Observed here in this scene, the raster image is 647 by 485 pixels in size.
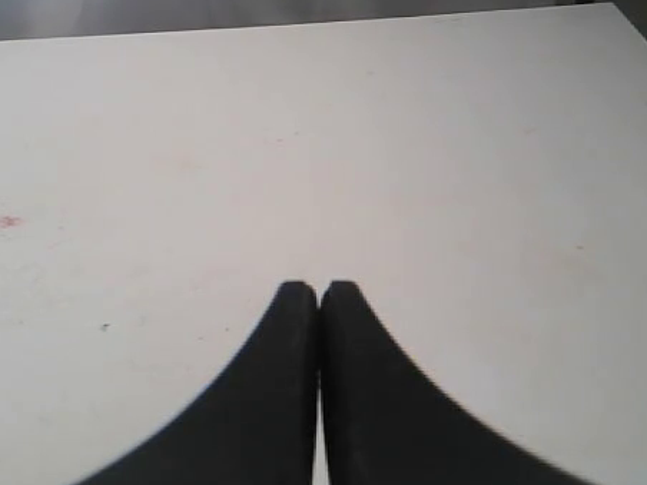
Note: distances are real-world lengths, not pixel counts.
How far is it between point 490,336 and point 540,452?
6.3 centimetres

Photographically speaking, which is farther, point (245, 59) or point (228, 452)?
point (245, 59)

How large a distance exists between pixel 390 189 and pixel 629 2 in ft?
7.08

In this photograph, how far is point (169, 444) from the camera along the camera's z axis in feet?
0.23

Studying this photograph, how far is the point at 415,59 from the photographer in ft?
1.92

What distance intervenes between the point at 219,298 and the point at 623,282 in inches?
8.33

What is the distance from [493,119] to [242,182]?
0.19 m

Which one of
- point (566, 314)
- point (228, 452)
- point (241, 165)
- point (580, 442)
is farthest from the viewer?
point (241, 165)

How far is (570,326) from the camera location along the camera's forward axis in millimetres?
355

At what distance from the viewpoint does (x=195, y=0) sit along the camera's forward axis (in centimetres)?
77.3

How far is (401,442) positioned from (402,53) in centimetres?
55.7

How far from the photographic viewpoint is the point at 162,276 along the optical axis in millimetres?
397

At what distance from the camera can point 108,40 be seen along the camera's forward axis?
64.7 cm

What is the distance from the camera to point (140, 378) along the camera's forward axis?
1.128ft

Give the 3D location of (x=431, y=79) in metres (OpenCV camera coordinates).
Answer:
(0.087, -0.130, 0.557)

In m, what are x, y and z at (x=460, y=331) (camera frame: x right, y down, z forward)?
(0.067, 0.043, 0.357)

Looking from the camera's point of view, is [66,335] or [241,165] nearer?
[66,335]

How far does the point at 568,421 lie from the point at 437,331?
0.07m

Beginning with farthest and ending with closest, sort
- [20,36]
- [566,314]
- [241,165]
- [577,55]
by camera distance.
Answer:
[20,36], [577,55], [241,165], [566,314]

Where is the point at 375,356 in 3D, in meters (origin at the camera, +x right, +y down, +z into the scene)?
(0.007, 0.014, 0.091)

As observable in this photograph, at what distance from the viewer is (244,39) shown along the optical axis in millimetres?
635

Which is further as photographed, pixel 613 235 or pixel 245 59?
pixel 245 59

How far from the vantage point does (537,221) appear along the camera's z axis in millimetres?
416
